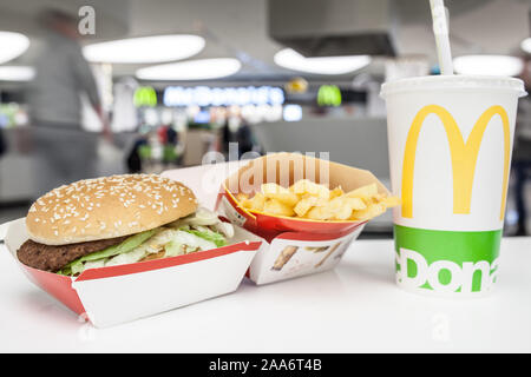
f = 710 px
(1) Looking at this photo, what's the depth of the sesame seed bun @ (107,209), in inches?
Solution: approx. 17.6 inches
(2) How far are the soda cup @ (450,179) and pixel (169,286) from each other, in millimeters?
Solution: approx. 193 millimeters
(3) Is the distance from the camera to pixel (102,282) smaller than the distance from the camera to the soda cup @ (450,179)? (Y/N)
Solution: Y
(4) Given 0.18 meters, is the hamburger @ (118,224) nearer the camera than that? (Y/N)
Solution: N
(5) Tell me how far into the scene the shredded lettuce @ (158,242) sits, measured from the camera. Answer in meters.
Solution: approx. 0.458 meters
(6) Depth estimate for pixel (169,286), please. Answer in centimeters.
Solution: approx. 42.4 centimeters
